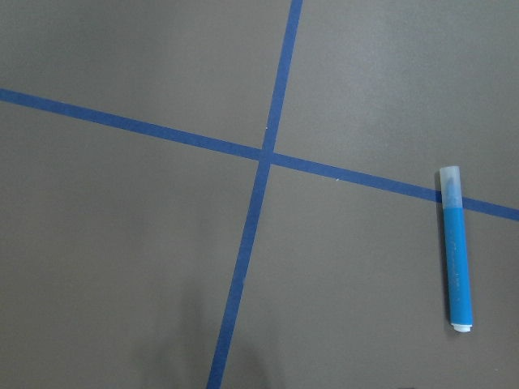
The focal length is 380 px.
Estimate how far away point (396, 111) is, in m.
0.33
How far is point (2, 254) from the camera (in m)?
0.28
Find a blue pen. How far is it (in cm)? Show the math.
Location: (460, 301)
Opposite edges: (450, 166), (462, 332)
Apparent span = sqrt((462 - 450)^2 + (332 - 166)^2) = 166 px
Real span ≈ 13.3 cm
Distance = focal length * real span / apparent span = 380 * 13.3 / 166 = 30.4 cm
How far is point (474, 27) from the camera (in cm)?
35.5
